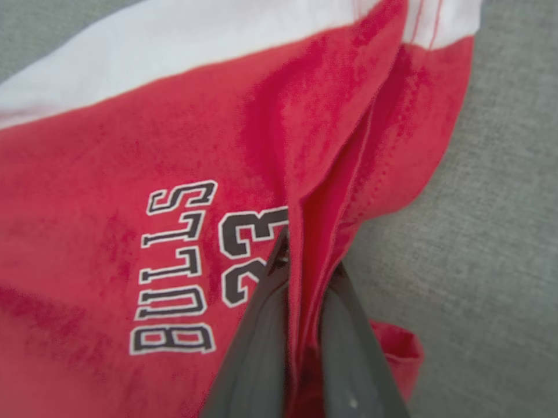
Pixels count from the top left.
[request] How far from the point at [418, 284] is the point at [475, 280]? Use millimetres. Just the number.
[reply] 15
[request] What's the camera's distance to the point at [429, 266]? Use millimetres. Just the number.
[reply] 81
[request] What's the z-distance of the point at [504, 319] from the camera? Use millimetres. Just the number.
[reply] 75
